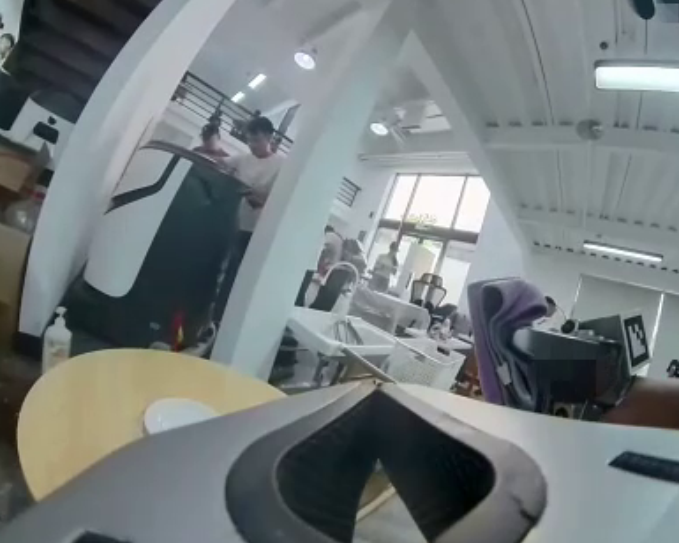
Which is the far one, the surface at (284, 52) or the plate near (180, 415)? the surface at (284, 52)
Tell me how far into the scene the surface at (251, 36) sits, measured from the camera. Give it in feet. 15.4ft
What distance is the surface at (355, 327) from the camera at, in feet? 5.2ft
Out of the surface at (559, 106) and the surface at (563, 71), which one is the farther away? the surface at (559, 106)
Report the depth value at the surface at (431, 52). Give it in feet. 4.5ft
distance from camera to the surface at (475, 92), in feet? 5.7ft
